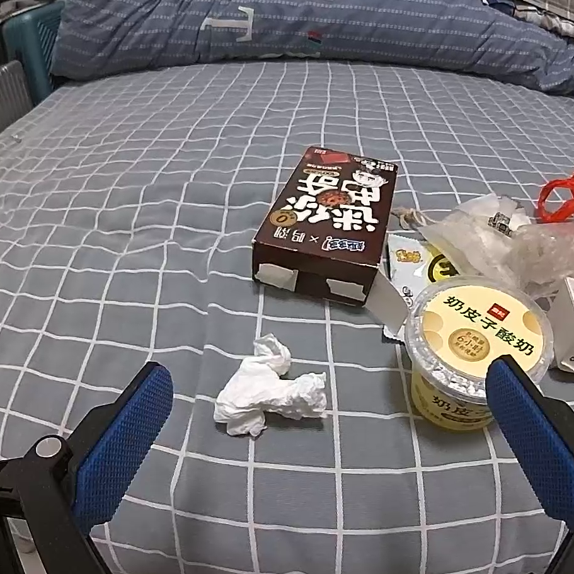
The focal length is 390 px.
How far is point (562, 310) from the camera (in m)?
0.257
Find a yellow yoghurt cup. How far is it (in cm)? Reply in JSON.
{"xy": [476, 344], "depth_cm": 19.4}
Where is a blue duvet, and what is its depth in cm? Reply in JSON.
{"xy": [300, 16], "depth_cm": 75.0}
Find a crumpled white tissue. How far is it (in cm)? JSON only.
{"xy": [268, 391], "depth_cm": 20.1}
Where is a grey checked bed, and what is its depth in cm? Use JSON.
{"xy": [111, 237], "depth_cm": 34.3}
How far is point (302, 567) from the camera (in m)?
0.168
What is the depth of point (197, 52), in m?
0.811
